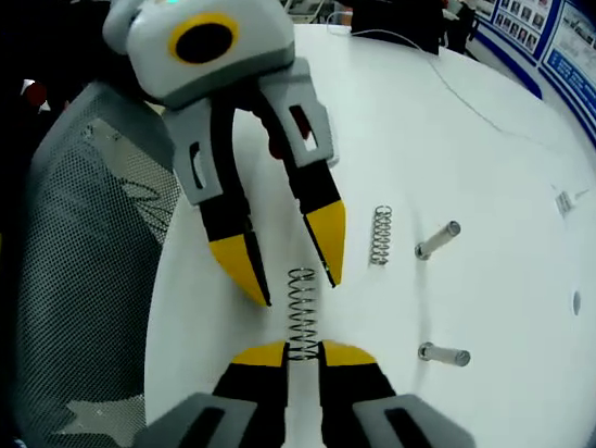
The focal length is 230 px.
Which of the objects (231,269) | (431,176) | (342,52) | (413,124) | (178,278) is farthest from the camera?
(342,52)

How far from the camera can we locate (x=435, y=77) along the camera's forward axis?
1.050ft

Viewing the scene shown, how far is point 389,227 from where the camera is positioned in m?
0.20

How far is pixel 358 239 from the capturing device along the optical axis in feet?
0.65

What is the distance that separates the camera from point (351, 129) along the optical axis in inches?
9.99

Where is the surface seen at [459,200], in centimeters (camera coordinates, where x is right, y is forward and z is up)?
(17.9, 20.8, 2.8)

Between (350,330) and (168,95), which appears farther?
(350,330)

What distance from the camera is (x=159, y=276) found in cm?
19.4

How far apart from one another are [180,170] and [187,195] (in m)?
0.01

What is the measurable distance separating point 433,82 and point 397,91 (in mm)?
115

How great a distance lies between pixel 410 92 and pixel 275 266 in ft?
1.09

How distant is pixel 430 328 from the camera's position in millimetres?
159

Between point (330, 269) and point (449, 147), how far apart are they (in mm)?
250

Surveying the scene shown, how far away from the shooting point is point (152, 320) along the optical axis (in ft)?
0.58

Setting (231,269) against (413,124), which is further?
(413,124)

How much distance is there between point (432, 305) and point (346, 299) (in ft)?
0.26

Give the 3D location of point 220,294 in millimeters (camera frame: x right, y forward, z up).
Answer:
(-67, 184, -60)

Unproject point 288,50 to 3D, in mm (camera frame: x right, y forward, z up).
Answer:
(-5, 88, 85)

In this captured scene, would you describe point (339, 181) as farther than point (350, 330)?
Yes

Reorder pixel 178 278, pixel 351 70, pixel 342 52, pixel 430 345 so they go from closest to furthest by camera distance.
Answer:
1. pixel 430 345
2. pixel 178 278
3. pixel 351 70
4. pixel 342 52

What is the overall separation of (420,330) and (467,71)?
601mm

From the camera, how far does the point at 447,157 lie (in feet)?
0.77

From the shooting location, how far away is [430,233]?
19.5 centimetres
